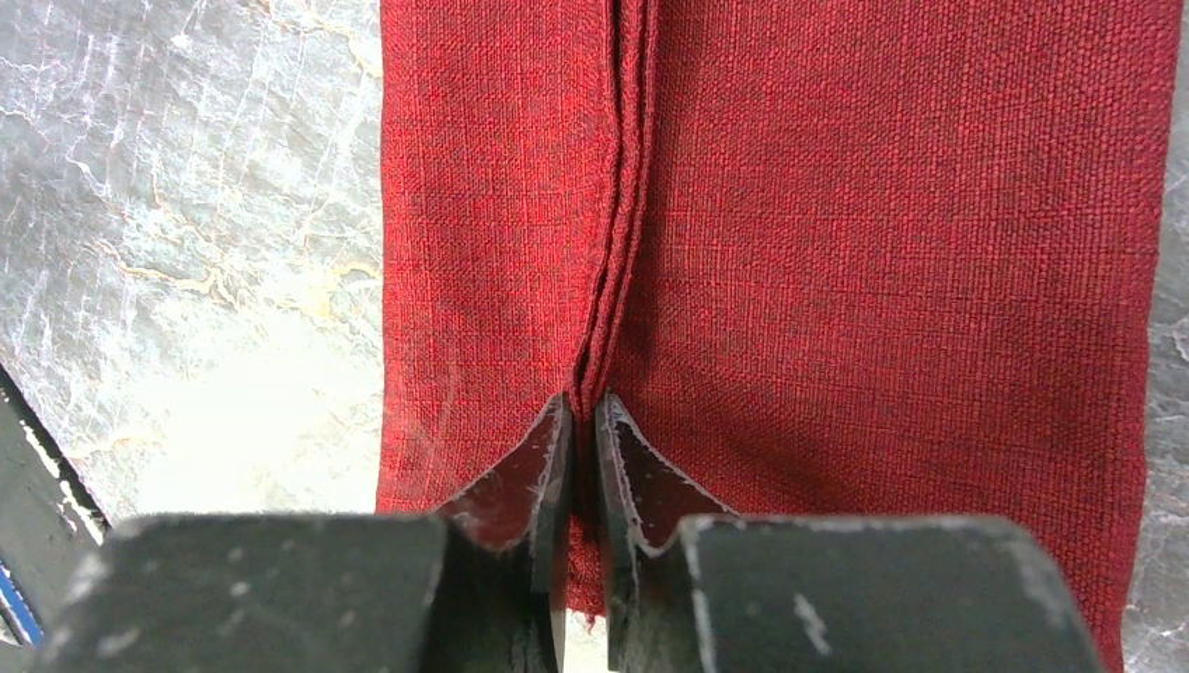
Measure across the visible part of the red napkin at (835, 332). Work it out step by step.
Actual size ~ 16.2 cm
Opposite edges: (384, 328), (1144, 335)
Apparent size = sqrt((1144 - 384)**2 + (335 - 328)**2) = 760 px
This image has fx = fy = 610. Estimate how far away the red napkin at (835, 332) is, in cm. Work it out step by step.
Distance = focal length * actual size / apparent size = 610 * 16.2 / 760 = 13.0 cm
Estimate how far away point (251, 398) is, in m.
0.200
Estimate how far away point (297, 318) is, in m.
0.191
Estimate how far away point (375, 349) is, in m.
0.181
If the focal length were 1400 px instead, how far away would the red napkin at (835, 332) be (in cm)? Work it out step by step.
Distance = focal length * actual size / apparent size = 1400 * 16.2 / 760 = 29.8 cm
